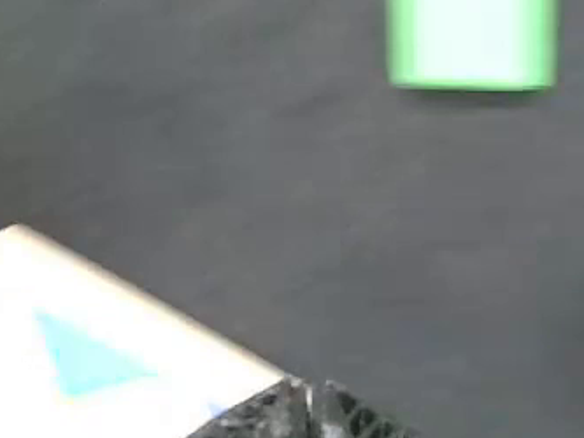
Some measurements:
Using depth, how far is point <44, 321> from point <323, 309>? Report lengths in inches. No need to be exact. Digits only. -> 3
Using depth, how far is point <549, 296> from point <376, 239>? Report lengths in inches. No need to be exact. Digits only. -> 2
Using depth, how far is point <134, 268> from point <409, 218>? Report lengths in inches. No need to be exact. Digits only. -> 3
